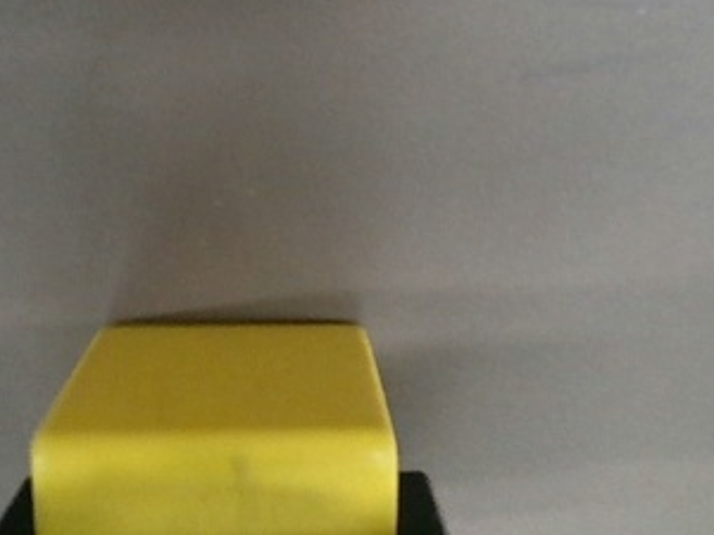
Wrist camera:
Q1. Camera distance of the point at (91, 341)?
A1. 16.6 cm

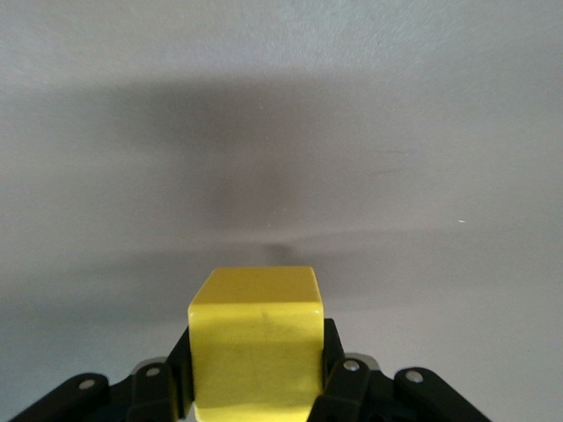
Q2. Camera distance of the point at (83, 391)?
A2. 10.2 cm

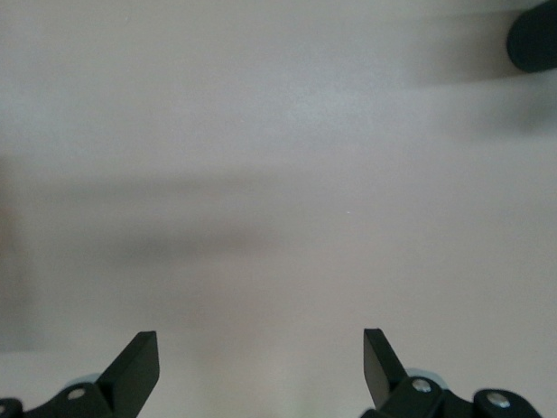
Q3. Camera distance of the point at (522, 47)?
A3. 50.1 cm

